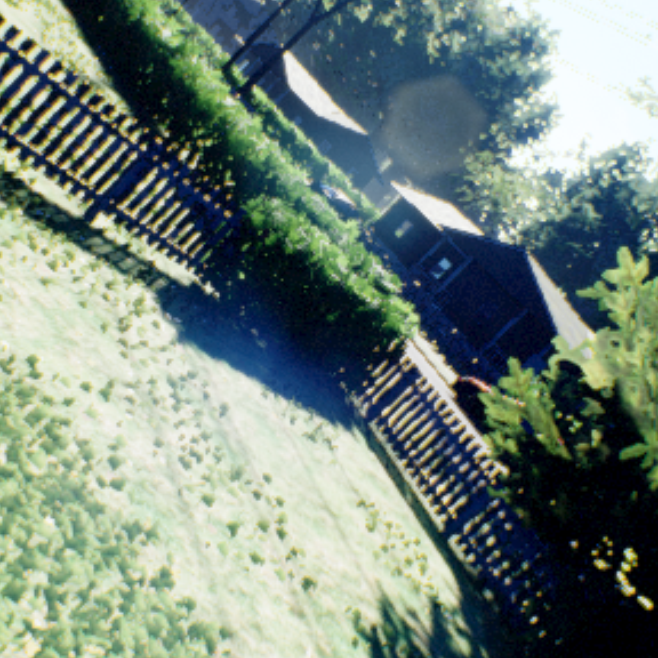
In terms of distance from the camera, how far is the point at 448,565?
10.6 metres

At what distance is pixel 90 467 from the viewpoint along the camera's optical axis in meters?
5.32

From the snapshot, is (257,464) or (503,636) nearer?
(257,464)

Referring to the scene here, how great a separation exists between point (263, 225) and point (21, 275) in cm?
411

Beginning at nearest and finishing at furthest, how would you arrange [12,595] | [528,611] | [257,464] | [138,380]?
[12,595]
[138,380]
[257,464]
[528,611]

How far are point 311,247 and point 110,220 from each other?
114 inches

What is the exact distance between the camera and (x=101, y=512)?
5.04 meters

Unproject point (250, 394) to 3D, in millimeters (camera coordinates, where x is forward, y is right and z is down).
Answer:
(9284, -1017, 796)

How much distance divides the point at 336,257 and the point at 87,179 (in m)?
3.84

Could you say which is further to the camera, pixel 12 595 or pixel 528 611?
pixel 528 611

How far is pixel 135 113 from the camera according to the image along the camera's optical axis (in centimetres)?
1840

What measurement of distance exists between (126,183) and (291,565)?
16.9 ft

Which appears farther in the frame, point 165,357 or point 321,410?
point 321,410

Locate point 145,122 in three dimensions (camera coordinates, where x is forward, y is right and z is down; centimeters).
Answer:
(1844, -481, -540)

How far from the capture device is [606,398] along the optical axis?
282 inches

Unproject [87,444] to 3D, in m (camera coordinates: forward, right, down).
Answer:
(5.52, -1.83, 0.86)

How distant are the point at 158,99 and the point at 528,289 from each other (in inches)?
1008

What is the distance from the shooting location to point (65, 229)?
331 inches

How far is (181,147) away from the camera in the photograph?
686 inches

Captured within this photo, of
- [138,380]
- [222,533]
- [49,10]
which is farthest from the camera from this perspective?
[49,10]

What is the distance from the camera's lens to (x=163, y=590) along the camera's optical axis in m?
4.95

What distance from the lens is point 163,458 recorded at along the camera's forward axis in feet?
20.4

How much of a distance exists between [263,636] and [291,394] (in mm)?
5306
